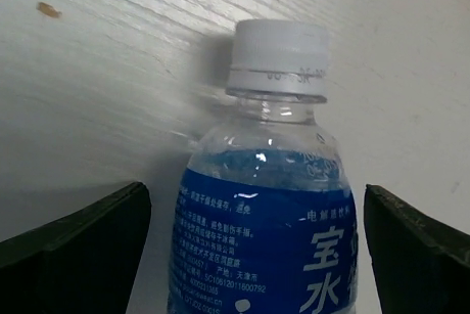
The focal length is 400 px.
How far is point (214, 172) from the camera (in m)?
0.11
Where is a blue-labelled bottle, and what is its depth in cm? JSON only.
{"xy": [262, 298], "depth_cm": 10.3}
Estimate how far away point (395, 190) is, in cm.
19.5
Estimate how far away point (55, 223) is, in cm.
10.2
